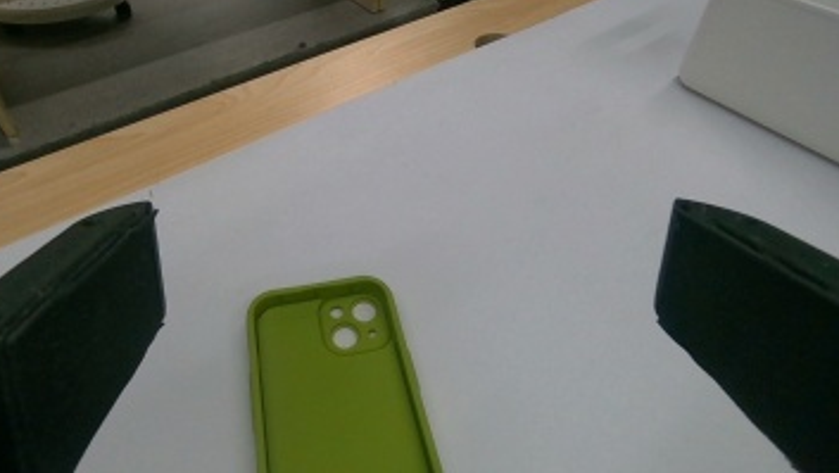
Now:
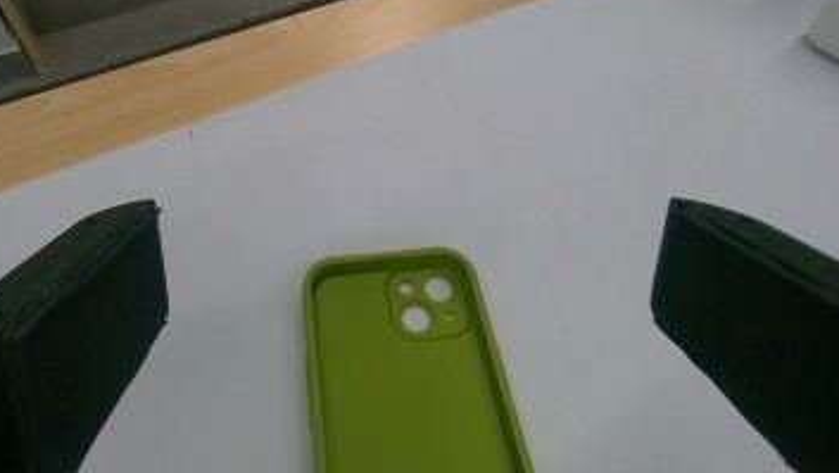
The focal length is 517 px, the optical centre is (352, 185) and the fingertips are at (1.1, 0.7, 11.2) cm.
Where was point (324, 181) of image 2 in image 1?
[268, 227]
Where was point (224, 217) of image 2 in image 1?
[181, 264]
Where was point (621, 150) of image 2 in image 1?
[527, 185]
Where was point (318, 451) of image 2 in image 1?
[259, 452]
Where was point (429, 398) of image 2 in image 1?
[353, 402]
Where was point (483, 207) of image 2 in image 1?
[404, 241]
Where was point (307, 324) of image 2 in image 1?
[251, 348]
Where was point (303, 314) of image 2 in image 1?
[247, 340]
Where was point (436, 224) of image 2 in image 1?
[366, 259]
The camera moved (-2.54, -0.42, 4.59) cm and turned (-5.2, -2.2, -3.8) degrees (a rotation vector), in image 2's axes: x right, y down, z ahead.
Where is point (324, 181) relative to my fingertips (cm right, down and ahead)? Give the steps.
Match in image 1: (268, 227)
Lens distortion: small
Corrected for the turn = (268, 227) rotated by (5.2, 2.2, 3.8) degrees = (287, 175)
Shift in x = 287 - 324 = -37 px
Pixels from centre = 287 - 352 = -65 px
Depth = (focal length · move right - pixels from centre · move ahead) / shift = (517 · (-2.54) - (-65) · 4.59) / (-37) = (-1313.18 - (-298.35)) / (-37) = -1014.83 / (-37) = 27.4 cm
Right of the camera = (x - centre x) · depth / focal length = (324 - 352) · 27.4 / 517 = -1.5 cm
Down from the camera = (y - centre y) · depth / focal length = (181 - 185) · 27.4 / 517 = -0.2 cm
Offset = (right, down, depth) - fingertips = (-1.5, -0.2, 27.4) - (1.1, 0.7, 11.2) = (-2.6, -0.9, 16.2) cm
If I closed now, would that point be between the fingertips? no
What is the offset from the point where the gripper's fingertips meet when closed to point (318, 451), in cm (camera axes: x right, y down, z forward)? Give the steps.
Match in image 1: (259, 452)
Lens distortion: small
Corrected for the turn = (259, 452) rotated by (5.2, 2.2, 3.8) degrees = (268, 388)
Shift in y = 388 - 451 = -63 px
Pixels from centre = 388 - 185 = 203 px
Depth = (focal length · move down - pixels from centre · move ahead) / shift = (517 · (-0.42) - 203 · 4.59) / (-63) = (-217.14 - 931.77) / (-63) = -1148.91 / (-63) = 18.2 cm
Right of the camera = (x - centre x) · depth / focal length = (318 - 352) · 18.2 / 517 = -1.2 cm
Down from the camera = (y - centre y) · depth / focal length = (451 - 185) · 18.2 / 517 = 9.4 cm
Offset = (right, down, depth) - fingertips = (-1.2, 9.4, 18.2) - (1.1, 0.7, 11.2) = (-2.3, 8.7, 7.0) cm
If I closed now, would that point be between the fingertips? no
